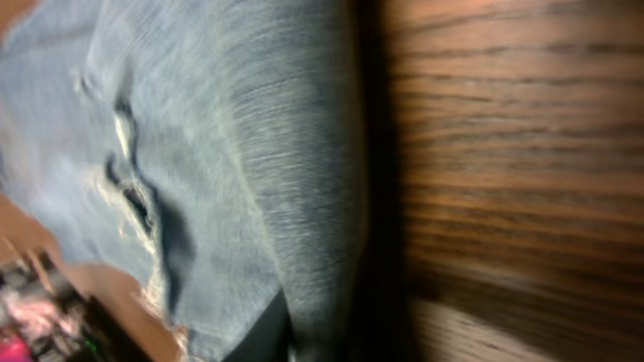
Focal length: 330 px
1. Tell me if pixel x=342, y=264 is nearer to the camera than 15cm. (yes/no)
yes
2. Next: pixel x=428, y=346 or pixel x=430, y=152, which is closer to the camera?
pixel x=430, y=152
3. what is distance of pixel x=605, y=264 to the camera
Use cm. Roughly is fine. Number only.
6
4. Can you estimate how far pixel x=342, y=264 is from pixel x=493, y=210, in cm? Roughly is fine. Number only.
4
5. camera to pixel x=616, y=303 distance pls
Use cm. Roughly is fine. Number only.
6
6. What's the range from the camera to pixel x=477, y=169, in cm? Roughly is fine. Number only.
7
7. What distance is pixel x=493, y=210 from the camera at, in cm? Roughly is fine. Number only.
7
